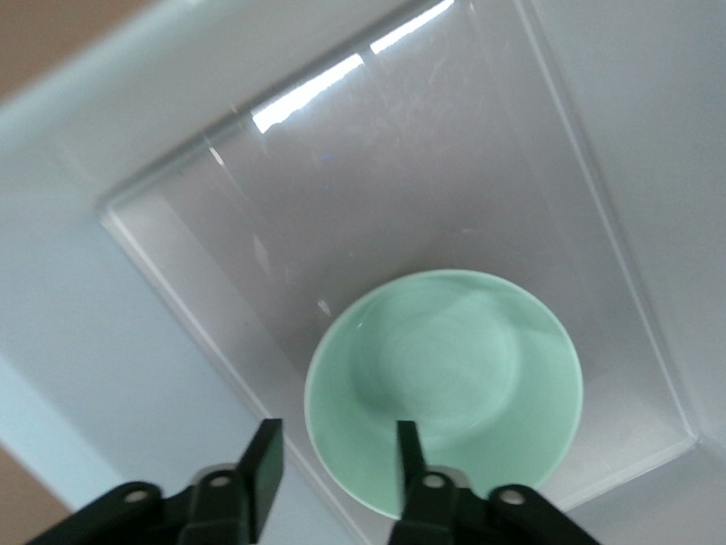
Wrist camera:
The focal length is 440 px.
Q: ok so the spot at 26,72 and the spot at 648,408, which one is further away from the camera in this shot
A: spot at 648,408
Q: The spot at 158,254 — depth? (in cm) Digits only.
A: 21.5
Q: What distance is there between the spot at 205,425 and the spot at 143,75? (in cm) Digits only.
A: 16.0
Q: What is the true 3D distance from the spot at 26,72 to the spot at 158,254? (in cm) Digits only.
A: 9.4
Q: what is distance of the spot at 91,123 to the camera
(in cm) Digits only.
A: 19.5
